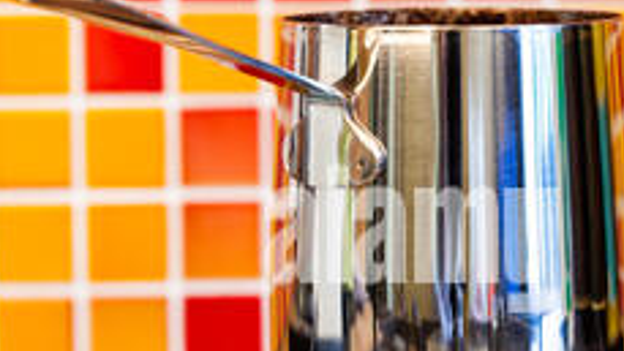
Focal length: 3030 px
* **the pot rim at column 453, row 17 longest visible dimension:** 9.5 centimetres.
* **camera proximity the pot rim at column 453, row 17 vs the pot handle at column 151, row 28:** The pot handle.
